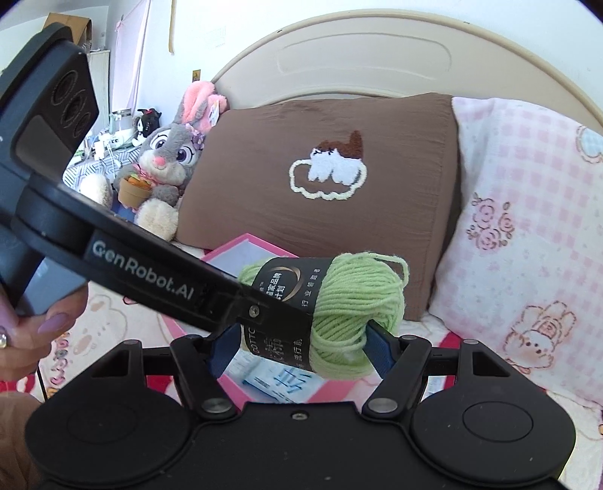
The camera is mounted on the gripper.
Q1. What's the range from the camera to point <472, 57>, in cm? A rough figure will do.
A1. Roughly 29 centimetres

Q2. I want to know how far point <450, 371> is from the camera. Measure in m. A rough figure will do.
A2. Roughly 0.08 metres

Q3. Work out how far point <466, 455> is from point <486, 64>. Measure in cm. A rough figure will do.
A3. Roughly 50 centimetres

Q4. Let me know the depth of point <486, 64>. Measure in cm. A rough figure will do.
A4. Roughly 28 centimetres

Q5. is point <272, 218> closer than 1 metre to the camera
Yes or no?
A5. Yes

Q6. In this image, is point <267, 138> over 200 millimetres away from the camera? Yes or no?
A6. Yes

